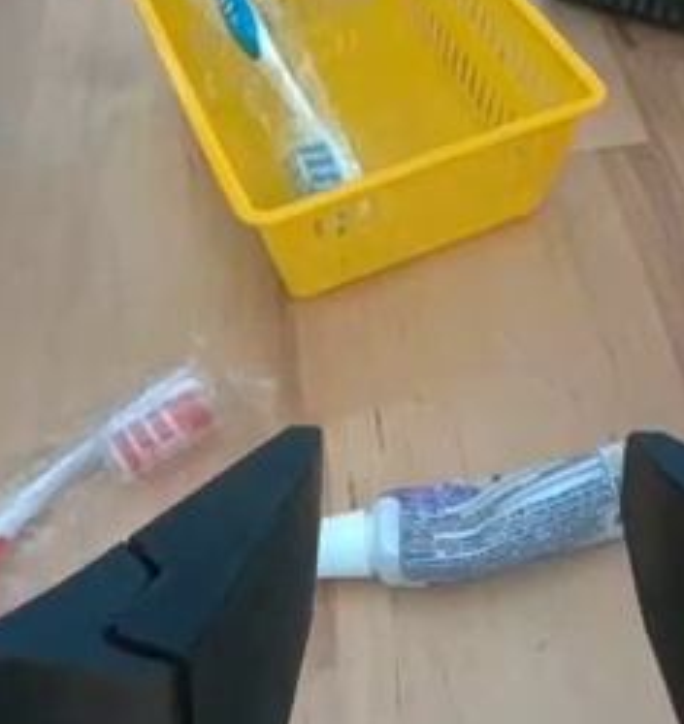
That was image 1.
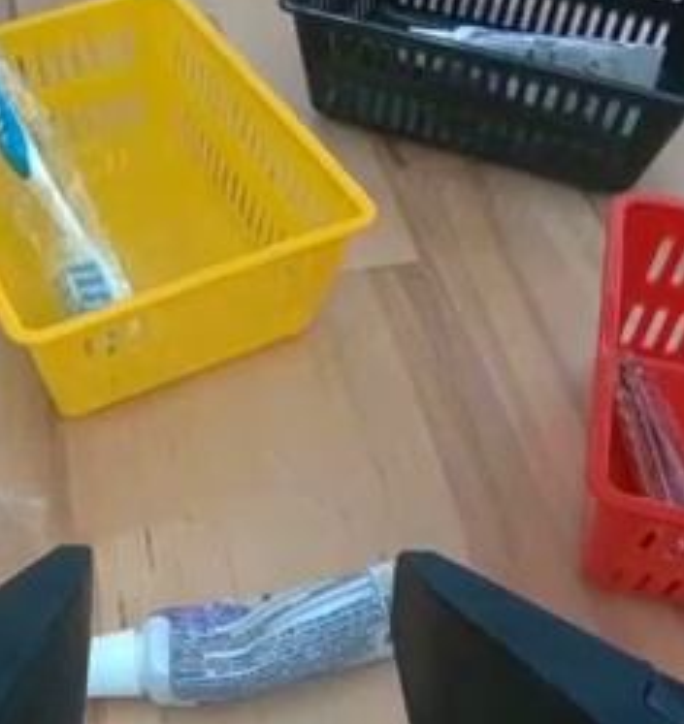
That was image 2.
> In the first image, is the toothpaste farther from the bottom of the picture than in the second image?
yes
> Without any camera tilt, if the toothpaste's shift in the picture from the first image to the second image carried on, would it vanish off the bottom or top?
bottom
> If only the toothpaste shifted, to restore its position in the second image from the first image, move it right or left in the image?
left
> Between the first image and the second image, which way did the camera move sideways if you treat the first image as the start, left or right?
right
